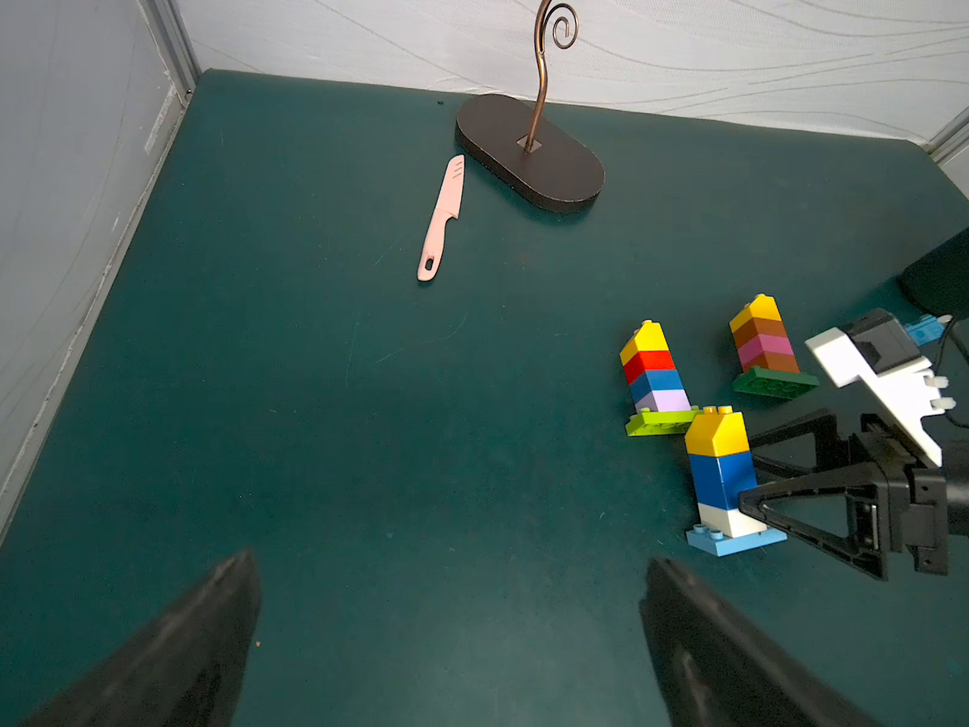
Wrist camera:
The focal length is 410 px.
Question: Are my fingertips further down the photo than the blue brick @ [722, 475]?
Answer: Yes.

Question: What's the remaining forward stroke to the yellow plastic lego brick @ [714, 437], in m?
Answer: It's 0.194 m.

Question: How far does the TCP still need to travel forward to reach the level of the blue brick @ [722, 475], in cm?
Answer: 17.7 cm more.

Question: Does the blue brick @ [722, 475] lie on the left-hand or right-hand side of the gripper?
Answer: Hmm, right.

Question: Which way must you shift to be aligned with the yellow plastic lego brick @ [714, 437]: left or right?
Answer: Right, that's it.

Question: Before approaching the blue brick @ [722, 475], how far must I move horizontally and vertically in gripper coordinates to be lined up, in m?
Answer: Move the gripper 0.209 m right and 0.133 m down.

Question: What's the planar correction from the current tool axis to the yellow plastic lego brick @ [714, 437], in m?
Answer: It's 0.207 m right and 0.112 m down.

